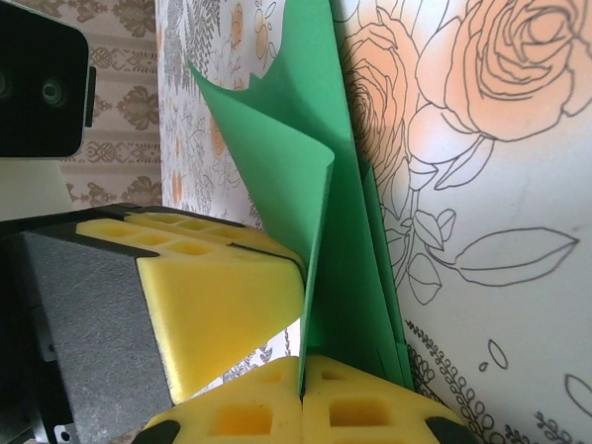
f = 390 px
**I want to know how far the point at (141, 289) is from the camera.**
3 in

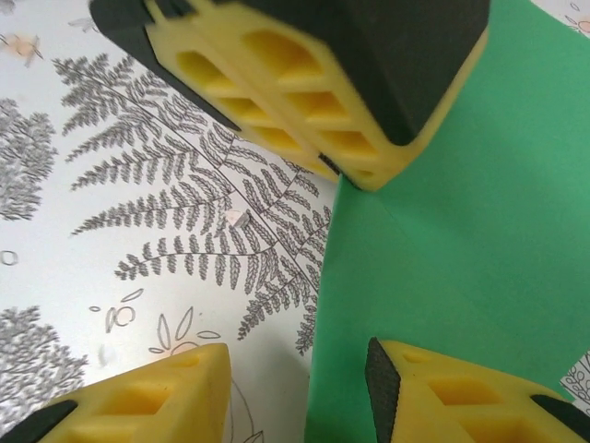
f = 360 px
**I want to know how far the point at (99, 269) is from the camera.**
5 in

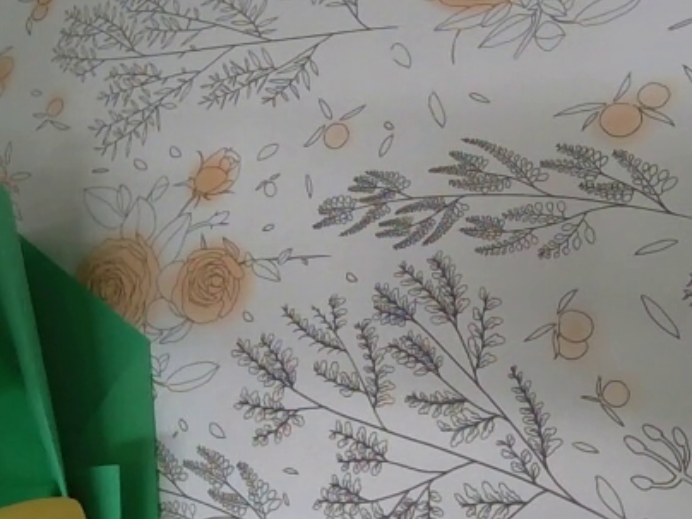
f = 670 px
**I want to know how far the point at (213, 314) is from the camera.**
9 in

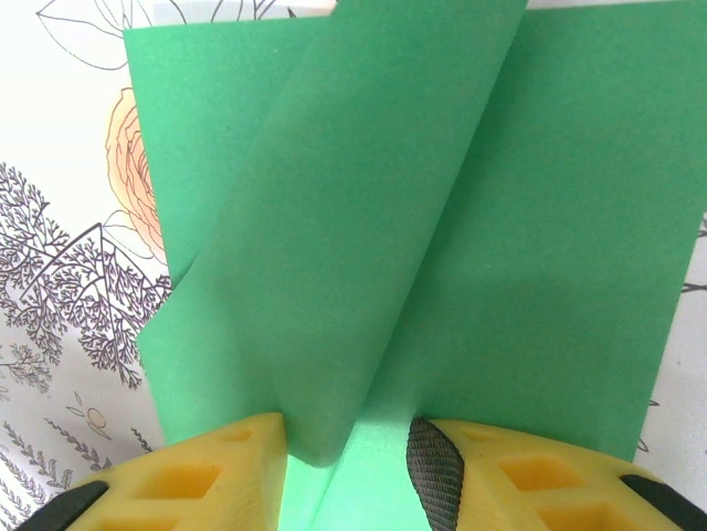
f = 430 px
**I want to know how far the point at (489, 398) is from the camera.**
3 in

